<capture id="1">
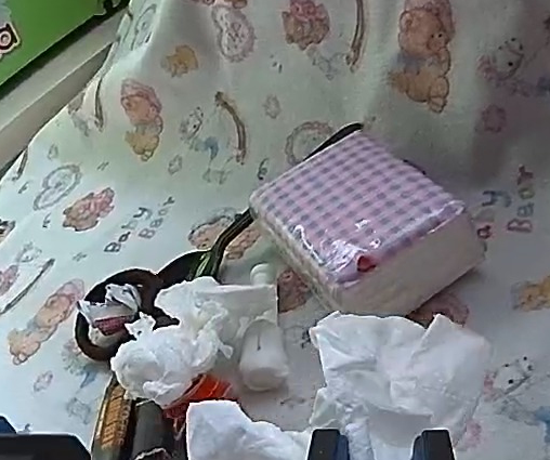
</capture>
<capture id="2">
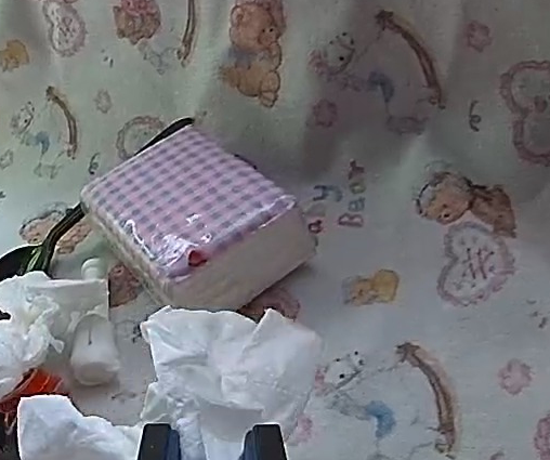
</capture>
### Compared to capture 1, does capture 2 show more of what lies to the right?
Yes

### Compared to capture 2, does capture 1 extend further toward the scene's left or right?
Left

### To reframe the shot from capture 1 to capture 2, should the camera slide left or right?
Right

